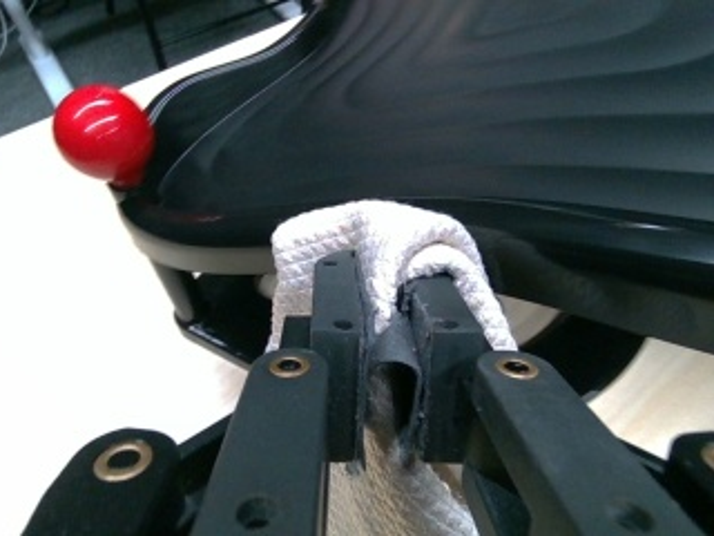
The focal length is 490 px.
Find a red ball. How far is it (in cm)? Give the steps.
Pixel: (103, 135)
Edge pixels: (86, 173), (121, 93)
Span in the image = √((121 - 86)² + (173 - 93)²) = 87 px
Physical span ≈ 2.9 cm
Depth = focal length × physical span / span in the image = 490 × 2.9 / 87 = 16.3 cm
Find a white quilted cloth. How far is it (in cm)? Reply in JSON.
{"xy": [409, 242], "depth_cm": 9.8}
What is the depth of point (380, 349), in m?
0.088
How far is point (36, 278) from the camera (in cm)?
29.4
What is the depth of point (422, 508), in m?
0.089
